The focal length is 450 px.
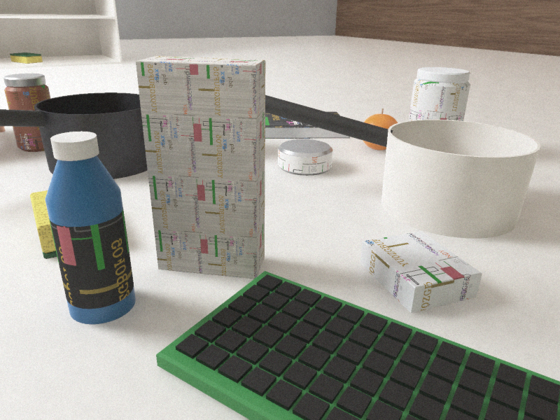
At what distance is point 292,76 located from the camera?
163.4cm

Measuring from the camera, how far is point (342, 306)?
357 millimetres

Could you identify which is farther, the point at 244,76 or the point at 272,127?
the point at 272,127

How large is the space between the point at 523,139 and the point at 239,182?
14.79 inches

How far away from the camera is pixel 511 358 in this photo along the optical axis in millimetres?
328

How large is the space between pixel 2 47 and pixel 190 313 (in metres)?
2.056

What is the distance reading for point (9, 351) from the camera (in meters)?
0.324

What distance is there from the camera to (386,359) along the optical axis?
0.300 meters

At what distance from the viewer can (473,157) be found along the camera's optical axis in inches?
18.09

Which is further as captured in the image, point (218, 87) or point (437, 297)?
point (437, 297)

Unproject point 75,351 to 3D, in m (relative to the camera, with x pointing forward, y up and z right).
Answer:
(0.326, -0.103, -0.149)

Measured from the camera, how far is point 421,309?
1.234 feet

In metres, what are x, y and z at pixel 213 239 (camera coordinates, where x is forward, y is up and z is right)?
(0.405, -0.026, -0.060)

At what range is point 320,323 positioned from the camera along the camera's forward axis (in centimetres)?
33.4

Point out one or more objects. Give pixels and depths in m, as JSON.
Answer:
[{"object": "pot", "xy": [108, 127], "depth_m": 0.615}, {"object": "bottle", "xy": [89, 232], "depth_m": 0.322}, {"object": "box", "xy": [419, 271], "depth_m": 0.386}]

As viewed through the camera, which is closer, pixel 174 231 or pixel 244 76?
pixel 244 76

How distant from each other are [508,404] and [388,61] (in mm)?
2093

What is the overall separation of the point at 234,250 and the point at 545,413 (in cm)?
25.8
